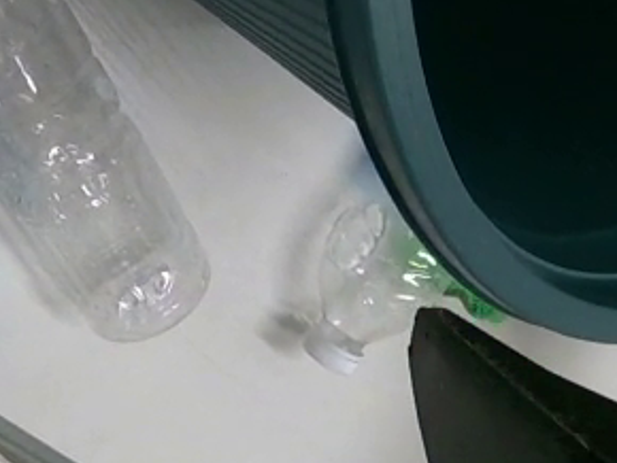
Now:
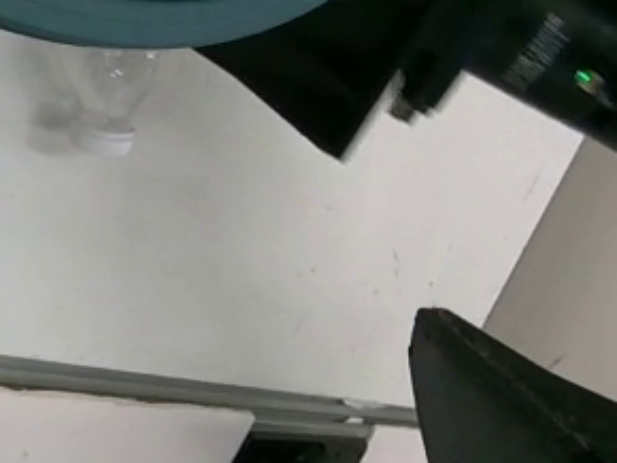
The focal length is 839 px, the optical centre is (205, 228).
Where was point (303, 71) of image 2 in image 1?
moved
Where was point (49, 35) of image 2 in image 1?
[509, 309]
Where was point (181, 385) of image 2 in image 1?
out of view
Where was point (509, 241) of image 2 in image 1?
out of view
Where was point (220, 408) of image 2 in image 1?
out of view
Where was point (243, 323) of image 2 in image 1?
out of view
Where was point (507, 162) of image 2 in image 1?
out of view
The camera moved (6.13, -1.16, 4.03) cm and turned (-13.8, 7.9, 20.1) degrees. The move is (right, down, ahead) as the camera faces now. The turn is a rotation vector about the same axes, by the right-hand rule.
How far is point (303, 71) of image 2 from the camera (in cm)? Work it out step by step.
In image 1: it moved, so can't triangulate
Depth by eye ~ 29.0 cm
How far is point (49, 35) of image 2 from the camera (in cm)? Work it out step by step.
In image 1: (509, 309)
Lens distortion: small
Without the rotation = (509, 309) rotated by (13.8, -7.9, -20.1) degrees = (364, 22)
Parallax in x = 364 - 49 = 315 px
Pixels from centre = 364 - 205 = 159 px
Depth = (focal length * move right - pixels from centre * move ahead) / parallax = (839 * 6.13 - 159 * 4.03) / 315 = (5143.07 - 640.77) / 315 = 4502.3 / 315 = 14.3 cm
